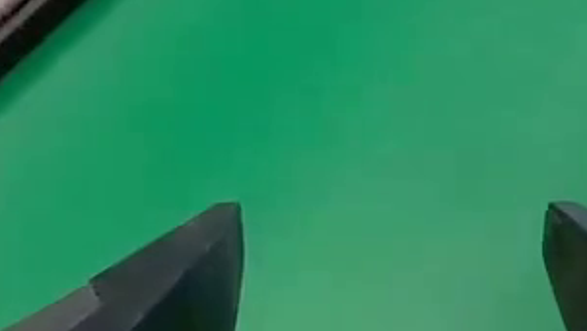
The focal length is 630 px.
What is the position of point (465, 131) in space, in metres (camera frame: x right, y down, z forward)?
(0.082, -0.016, 0.296)

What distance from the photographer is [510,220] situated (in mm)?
272

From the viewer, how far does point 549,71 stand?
305 millimetres

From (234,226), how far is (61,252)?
0.214 m

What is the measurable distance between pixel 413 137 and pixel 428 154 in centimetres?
1.2

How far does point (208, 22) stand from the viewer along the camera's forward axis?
34.8cm

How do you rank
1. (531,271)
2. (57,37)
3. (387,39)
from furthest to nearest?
(57,37)
(387,39)
(531,271)

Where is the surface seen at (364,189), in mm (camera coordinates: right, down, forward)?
(33, 11, 289)

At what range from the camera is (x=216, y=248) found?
0.296 feet

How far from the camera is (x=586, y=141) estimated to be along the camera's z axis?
0.285m

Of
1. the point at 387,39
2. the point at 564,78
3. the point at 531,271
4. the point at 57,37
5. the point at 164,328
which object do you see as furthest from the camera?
the point at 57,37

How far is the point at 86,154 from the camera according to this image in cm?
31.6

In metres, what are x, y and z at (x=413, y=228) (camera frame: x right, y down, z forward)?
(0.053, 0.028, 0.277)

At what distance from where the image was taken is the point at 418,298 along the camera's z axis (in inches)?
10.33

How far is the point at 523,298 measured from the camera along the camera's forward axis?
256 millimetres

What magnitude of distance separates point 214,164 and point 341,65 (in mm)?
82

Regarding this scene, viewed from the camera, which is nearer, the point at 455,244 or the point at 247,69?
the point at 455,244

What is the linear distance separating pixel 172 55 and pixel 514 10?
0.184 metres

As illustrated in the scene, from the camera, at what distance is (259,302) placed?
270mm

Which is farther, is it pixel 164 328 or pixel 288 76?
pixel 288 76

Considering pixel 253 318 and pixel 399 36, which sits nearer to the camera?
pixel 253 318

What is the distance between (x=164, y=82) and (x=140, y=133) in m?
0.031

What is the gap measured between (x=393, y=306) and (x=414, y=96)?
10.5cm
